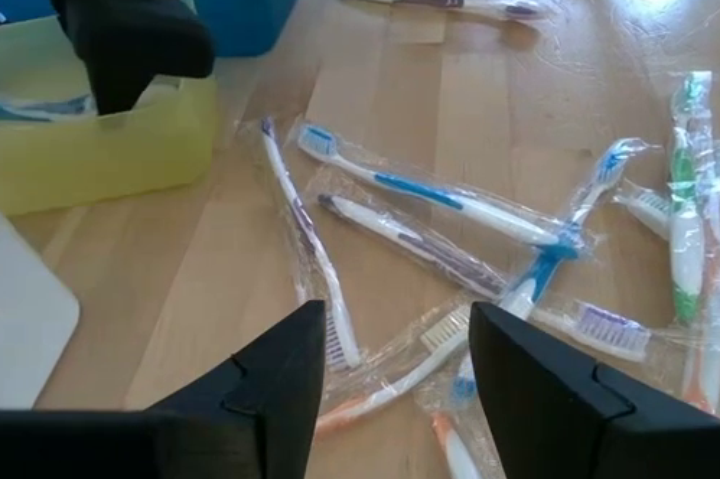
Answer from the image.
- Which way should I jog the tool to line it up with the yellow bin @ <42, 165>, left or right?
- Left.
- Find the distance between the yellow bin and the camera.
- Approximately 28.3 centimeters.
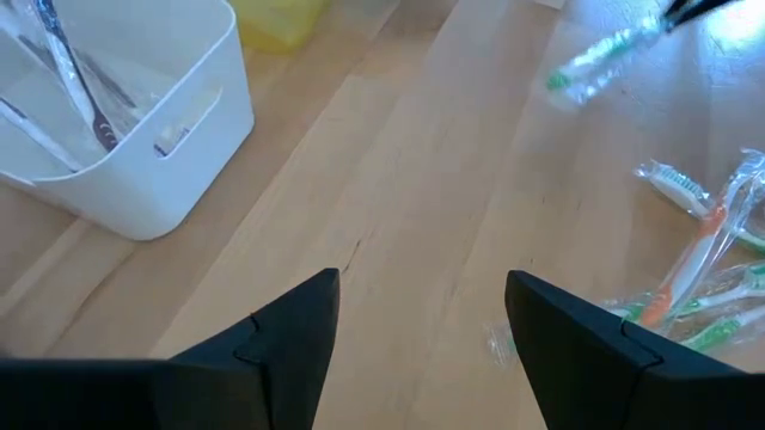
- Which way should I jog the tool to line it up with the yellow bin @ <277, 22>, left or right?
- Left.
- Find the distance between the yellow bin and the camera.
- Approximately 30.4 centimeters.
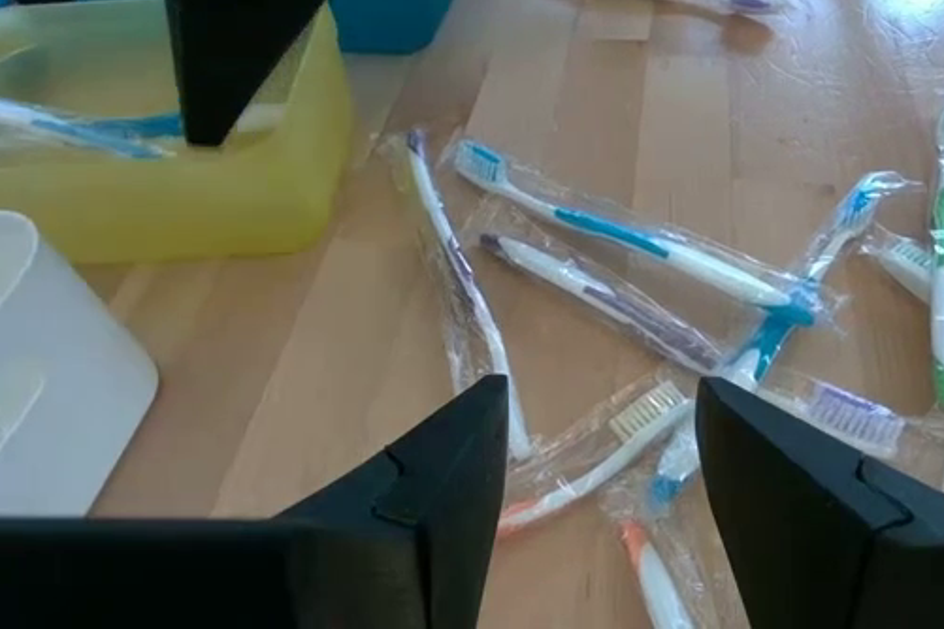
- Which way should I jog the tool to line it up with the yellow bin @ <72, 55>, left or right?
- Left.
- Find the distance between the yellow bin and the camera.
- Approximately 34.5 centimeters.
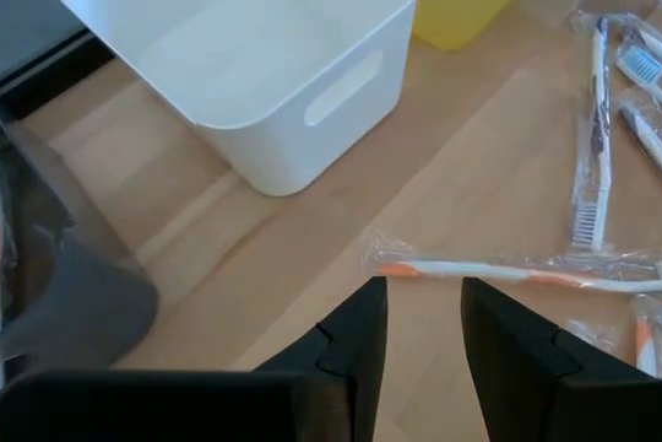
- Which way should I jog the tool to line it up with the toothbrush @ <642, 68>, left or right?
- Right.
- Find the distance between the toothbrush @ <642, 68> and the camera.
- Approximately 27.1 centimeters.
